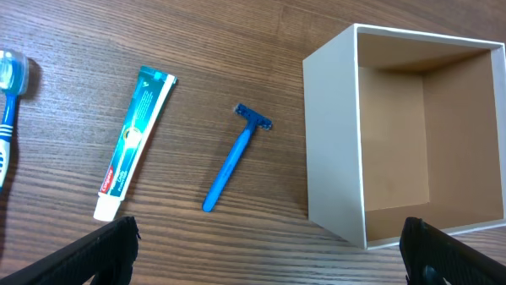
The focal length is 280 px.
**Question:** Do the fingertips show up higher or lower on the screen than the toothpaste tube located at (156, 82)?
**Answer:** The fingertips are lower in the picture.

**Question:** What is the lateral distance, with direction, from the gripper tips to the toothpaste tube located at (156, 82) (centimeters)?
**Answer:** 10.8 cm to the left.

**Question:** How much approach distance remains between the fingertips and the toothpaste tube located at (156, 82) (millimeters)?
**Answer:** 184 mm or so.

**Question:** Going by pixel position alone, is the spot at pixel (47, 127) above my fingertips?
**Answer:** Yes.

